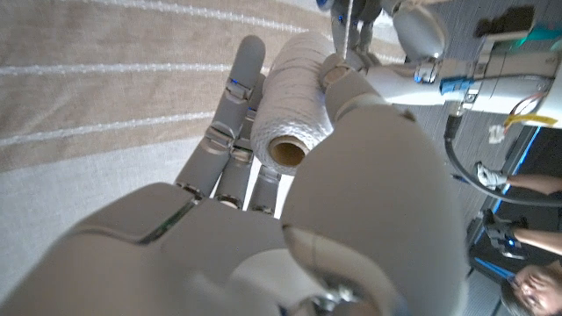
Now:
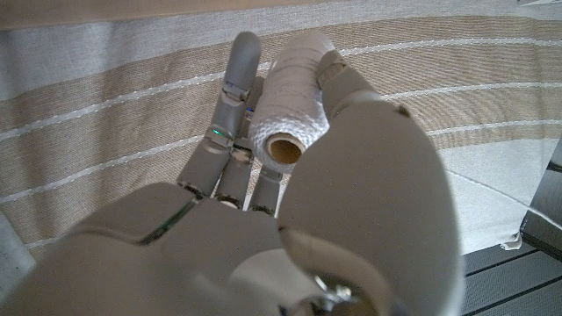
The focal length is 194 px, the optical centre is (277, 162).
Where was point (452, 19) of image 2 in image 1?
[311, 13]
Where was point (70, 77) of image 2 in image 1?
out of view
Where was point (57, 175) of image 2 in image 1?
out of view
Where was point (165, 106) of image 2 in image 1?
out of view
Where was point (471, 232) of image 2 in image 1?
hidden
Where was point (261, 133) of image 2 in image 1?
moved
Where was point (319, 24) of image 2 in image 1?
out of view
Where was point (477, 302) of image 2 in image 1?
hidden
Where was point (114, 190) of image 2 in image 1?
out of view
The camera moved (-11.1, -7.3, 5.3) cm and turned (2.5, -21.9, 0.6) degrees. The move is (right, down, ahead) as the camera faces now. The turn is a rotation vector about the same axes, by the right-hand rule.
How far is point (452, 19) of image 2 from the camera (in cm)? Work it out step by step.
Match in image 1: (311, 13)
Lens distortion: small, but non-square pixels can throw off triangulation
Depth ≈ 46.9 cm
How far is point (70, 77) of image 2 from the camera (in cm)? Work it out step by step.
Match in image 1: out of view, so can't triangulate
Depth ≈ 34.9 cm
